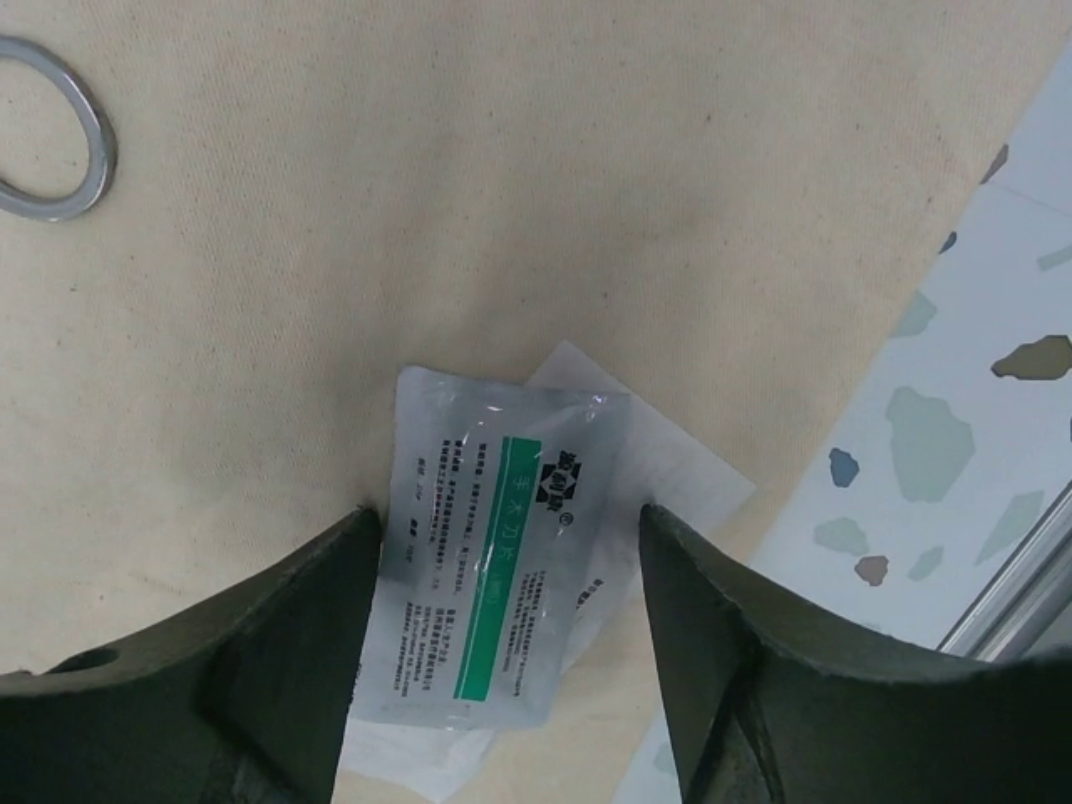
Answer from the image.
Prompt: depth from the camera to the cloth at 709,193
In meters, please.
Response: About 0.121 m from the camera.

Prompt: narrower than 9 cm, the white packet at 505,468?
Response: Yes.

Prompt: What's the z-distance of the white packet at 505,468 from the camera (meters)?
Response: Estimated at 0.135 m.

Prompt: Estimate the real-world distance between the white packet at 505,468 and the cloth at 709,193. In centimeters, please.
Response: It comes to 6.7 cm.

